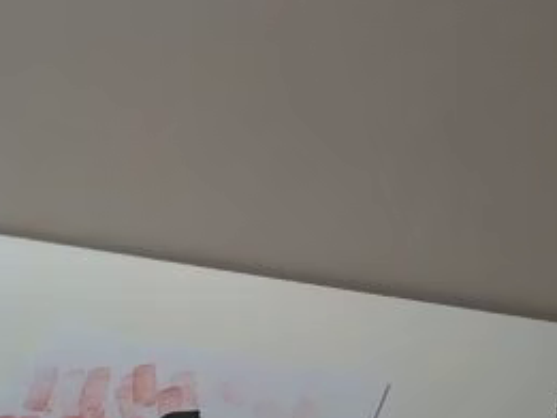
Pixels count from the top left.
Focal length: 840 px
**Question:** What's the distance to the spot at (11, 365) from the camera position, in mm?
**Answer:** 511 mm from the camera.

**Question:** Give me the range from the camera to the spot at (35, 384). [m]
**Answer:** Maybe 0.493 m.

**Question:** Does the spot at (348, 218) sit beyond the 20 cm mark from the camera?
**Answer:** Yes.

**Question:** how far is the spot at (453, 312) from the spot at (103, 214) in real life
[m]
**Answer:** Roughly 0.273 m in a straight line.

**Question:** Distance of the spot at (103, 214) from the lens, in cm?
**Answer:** 64.7 cm from the camera.

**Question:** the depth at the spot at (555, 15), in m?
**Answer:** That's 0.471 m.

